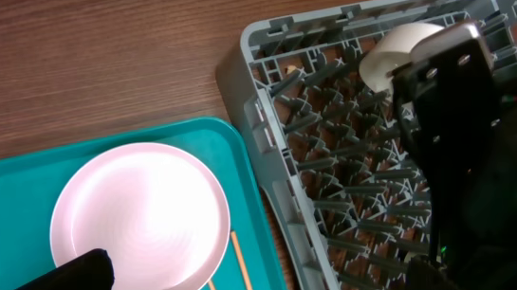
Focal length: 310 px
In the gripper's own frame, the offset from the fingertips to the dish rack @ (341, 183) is 115 mm right, 152 mm down and 303 mm forward.
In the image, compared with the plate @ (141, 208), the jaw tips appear lower.
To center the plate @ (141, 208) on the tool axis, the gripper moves 135 mm left and 136 mm down.
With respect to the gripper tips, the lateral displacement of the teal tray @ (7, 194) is 261 mm left.
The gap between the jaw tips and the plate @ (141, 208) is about 292 mm.
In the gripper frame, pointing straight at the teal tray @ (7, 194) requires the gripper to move down.
